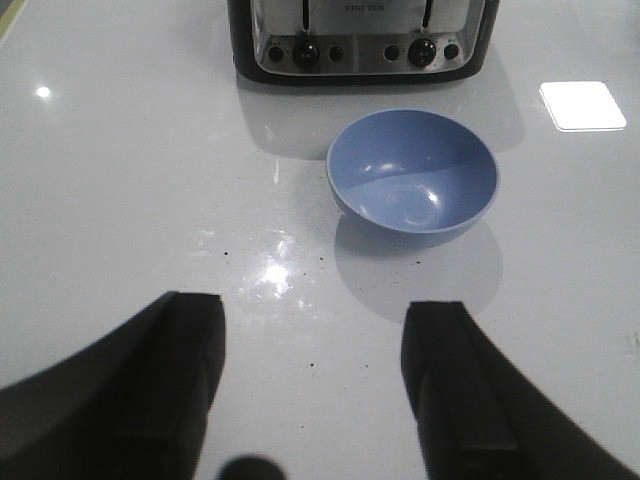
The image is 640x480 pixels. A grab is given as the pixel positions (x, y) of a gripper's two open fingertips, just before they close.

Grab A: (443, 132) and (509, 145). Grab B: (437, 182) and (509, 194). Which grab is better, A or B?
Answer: B

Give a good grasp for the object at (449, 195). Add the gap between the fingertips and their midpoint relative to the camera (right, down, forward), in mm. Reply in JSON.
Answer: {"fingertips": [[365, 264], [406, 227]], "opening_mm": 49, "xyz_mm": [50, 21, 372]}

